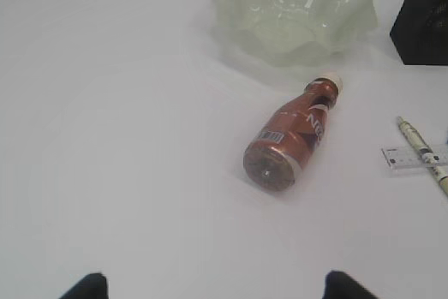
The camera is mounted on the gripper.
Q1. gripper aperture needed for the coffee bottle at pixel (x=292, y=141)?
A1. 0.053 m

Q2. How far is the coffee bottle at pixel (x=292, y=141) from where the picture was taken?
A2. 0.391 m

